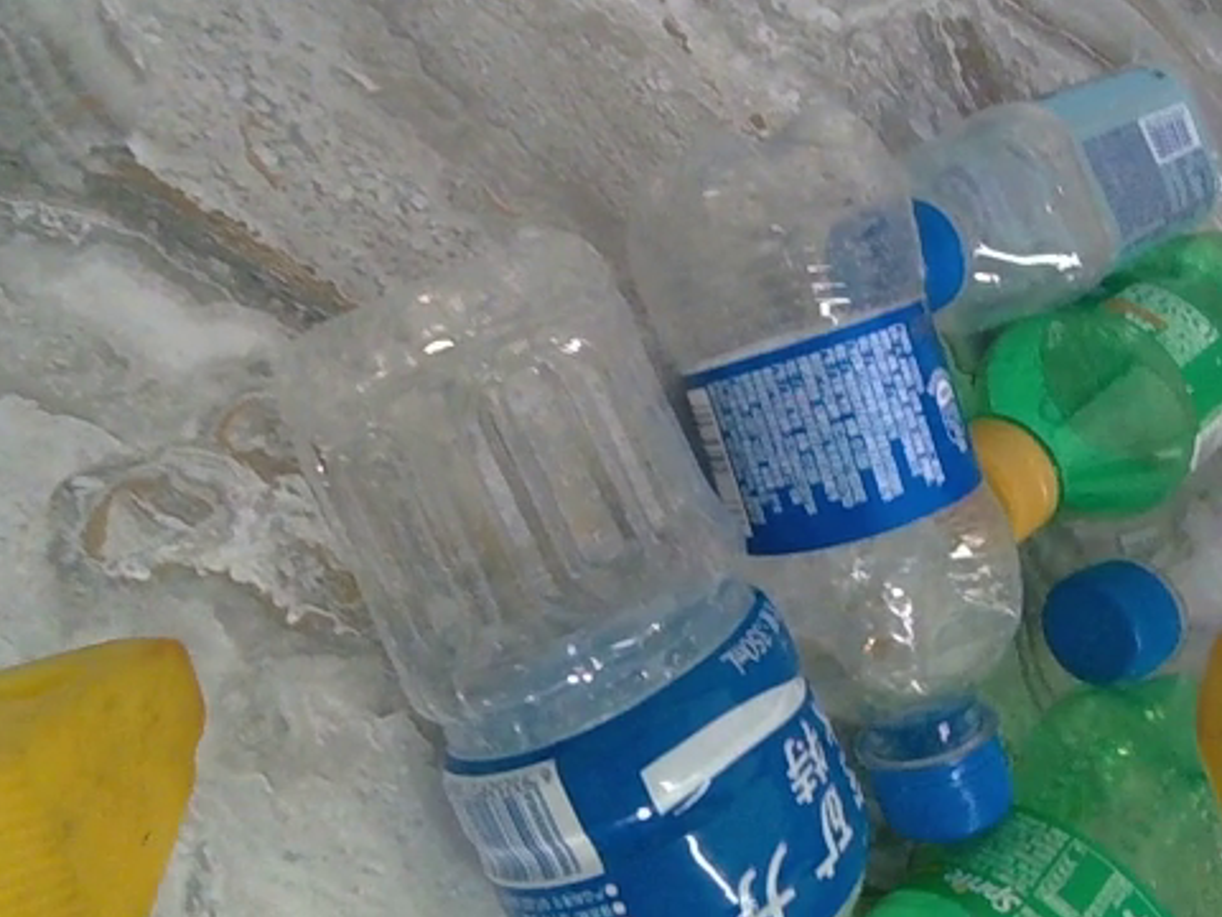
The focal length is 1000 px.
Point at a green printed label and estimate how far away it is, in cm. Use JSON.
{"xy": [1032, 872], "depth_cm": 20.2}
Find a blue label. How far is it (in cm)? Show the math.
Location: (833, 434)
Edge pixels: (805, 343), (865, 535)
Apparent size = √((865 - 805)² + (535 - 343)²) = 201 px
Physical size ≈ 4.0 cm
Depth = focal length × physical size / apparent size = 1000 × 4.0 / 201 = 19.9 cm
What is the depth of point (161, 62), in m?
0.194
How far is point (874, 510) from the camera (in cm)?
19.7
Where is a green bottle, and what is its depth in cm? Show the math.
Location: (1111, 390)
Edge pixels: (1096, 293), (1190, 473)
Apparent size = √((1190 - 1096)² + (473 - 293)²) = 203 px
Physical size ≈ 5.3 cm
Depth = focal length × physical size / apparent size = 1000 × 5.3 / 203 = 26.1 cm
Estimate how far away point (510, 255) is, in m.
0.157
